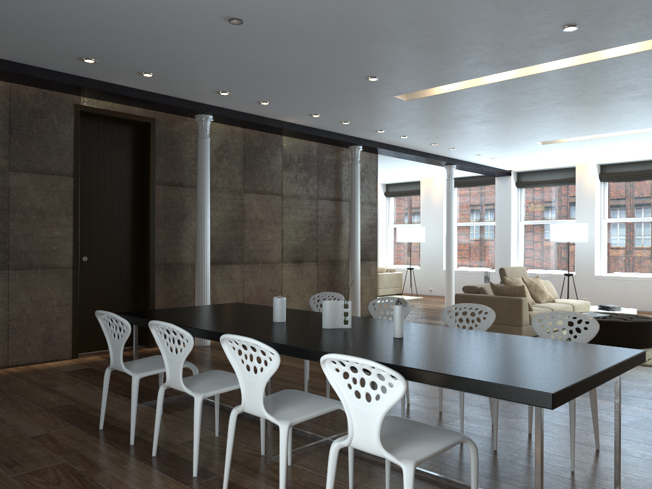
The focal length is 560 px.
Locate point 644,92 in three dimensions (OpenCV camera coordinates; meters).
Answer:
(3.56, -1.70, 6.31)

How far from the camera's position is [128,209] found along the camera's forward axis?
6916mm

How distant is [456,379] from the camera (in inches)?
90.4

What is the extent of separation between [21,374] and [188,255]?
242 cm

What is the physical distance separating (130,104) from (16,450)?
426 centimetres

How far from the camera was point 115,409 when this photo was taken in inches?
170

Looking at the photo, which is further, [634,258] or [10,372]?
[634,258]

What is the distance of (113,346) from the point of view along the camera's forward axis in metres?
3.73

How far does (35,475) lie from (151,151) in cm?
452

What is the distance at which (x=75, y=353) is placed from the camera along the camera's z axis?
6.22 meters

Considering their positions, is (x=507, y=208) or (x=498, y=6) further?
(x=507, y=208)

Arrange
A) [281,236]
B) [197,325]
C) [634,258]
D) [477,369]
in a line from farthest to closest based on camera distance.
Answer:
1. [634,258]
2. [281,236]
3. [197,325]
4. [477,369]

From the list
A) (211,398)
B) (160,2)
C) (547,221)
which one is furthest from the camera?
(547,221)

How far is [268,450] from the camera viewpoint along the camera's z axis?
10.7 ft

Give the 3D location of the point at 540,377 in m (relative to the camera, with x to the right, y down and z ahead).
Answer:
(0.86, 0.54, 2.27)

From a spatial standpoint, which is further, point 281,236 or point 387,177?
point 387,177

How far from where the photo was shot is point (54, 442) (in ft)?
11.8

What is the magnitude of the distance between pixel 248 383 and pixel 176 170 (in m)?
4.90

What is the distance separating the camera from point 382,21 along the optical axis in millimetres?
4375

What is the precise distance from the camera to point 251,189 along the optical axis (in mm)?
8001

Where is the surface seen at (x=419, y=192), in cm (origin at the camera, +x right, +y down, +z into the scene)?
(247, -138, 1498)

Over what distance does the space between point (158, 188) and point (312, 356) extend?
4712mm

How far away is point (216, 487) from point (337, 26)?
3.42 metres
